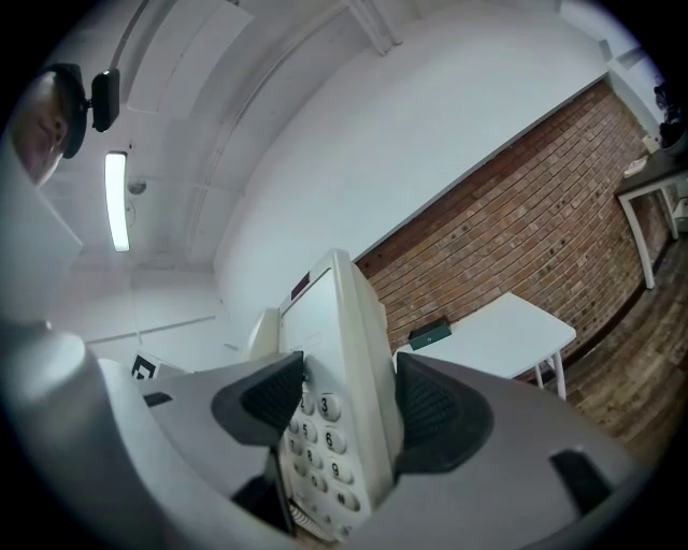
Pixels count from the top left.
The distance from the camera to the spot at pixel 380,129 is 0.881 meters.
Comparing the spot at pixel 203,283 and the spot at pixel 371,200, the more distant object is the spot at pixel 203,283.
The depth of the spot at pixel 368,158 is 0.950 meters.
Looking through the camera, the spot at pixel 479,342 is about 0.562 meters away.
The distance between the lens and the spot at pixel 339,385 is 0.079 meters.
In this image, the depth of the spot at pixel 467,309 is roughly 0.843 meters.
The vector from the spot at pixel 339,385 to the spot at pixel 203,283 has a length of 3.443 meters.
